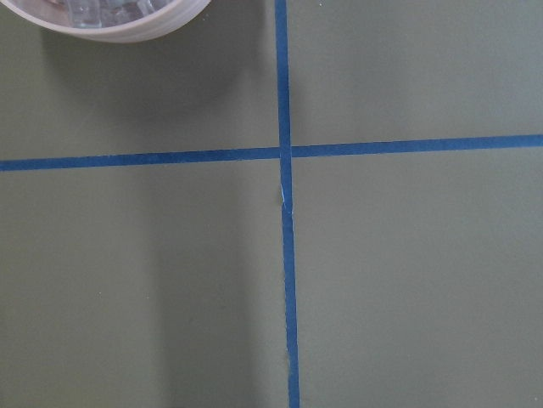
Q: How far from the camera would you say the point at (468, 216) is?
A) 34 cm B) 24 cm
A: A
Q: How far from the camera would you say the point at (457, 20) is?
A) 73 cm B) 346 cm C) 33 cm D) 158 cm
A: C
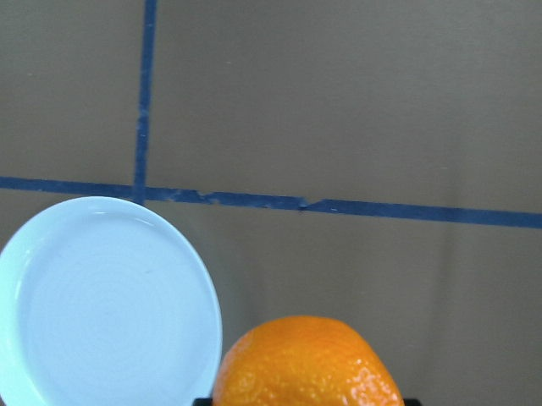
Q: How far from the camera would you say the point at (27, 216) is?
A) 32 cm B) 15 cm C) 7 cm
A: A
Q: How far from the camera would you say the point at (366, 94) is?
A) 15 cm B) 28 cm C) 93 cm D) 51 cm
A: B
